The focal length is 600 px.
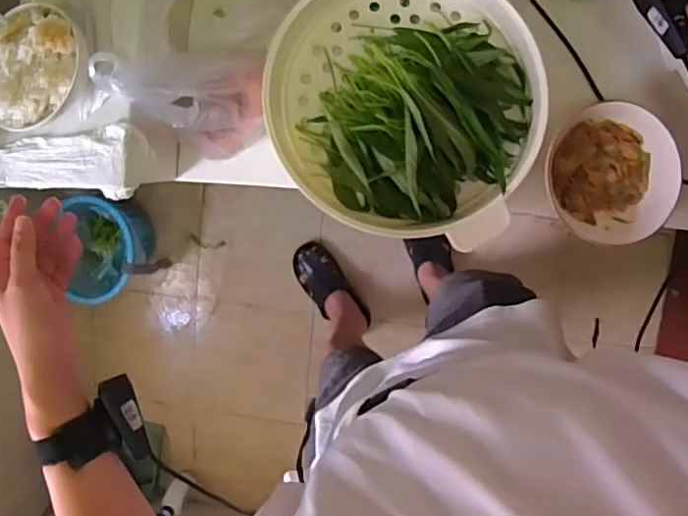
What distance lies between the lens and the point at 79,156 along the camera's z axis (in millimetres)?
526

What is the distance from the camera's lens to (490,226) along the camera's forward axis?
57.9cm

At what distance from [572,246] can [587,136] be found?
0.766m

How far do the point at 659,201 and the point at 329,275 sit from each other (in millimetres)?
815

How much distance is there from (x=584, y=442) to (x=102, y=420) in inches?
14.11

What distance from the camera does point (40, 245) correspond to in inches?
18.71

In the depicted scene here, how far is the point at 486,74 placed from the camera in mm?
589

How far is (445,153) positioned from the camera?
563mm

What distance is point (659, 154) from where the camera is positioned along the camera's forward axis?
0.567 metres

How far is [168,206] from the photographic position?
133.5 cm

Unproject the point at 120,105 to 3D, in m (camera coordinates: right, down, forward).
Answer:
(-0.205, -0.141, 0.514)

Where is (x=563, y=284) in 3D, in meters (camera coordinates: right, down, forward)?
(0.502, 0.060, 1.313)

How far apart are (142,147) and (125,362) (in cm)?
97.3

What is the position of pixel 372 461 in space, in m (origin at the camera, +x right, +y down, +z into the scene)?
(0.019, 0.137, 0.388)

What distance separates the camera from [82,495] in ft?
1.328

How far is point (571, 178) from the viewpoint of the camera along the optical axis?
23.51 inches
